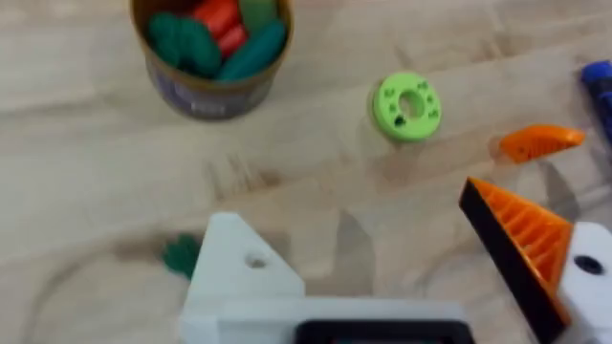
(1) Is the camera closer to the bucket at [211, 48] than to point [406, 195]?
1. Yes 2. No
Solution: 1
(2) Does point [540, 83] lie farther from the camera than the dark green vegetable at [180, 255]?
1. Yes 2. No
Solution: 1
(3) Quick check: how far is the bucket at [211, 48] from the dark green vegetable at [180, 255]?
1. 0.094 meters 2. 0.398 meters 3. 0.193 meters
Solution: 3
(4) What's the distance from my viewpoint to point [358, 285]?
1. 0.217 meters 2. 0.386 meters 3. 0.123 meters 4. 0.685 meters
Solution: 2
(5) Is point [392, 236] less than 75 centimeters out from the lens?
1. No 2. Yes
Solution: 2
